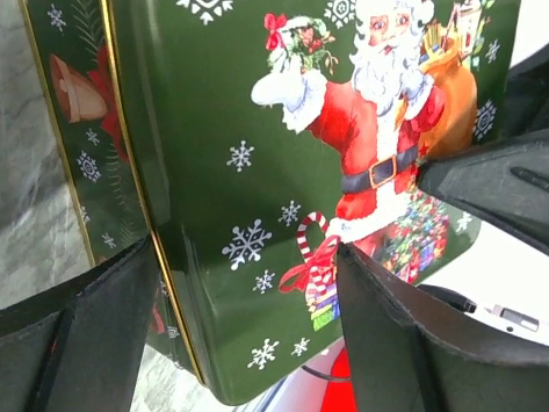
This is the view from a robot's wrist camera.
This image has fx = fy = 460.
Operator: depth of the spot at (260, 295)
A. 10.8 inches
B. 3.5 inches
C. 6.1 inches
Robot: C
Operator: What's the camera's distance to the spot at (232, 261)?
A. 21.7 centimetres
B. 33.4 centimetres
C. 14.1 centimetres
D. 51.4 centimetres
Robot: C
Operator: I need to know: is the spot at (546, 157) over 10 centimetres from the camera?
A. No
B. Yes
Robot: B
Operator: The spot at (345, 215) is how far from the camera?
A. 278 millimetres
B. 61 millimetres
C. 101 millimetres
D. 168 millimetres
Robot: D
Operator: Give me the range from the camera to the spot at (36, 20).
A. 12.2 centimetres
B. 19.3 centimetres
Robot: A
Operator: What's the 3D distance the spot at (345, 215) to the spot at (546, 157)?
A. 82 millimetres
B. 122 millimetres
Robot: A
